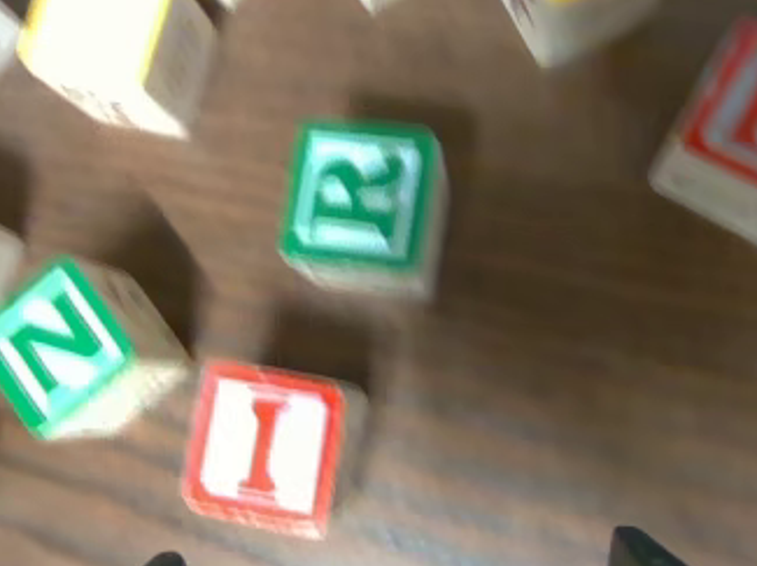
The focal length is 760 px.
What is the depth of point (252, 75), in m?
0.194
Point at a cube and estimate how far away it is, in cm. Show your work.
Location: (124, 61)
Edges: (32, 10), (210, 63)
Size in pixels = sqrt((210 - 32)^2 + (63 - 10)^2) = 186 px
True size ≈ 4.2 cm
Depth = focal length * true size / size in pixels = 760 * 4.2 / 186 = 17.2 cm
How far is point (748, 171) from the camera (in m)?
0.144
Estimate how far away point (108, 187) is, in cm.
19.7
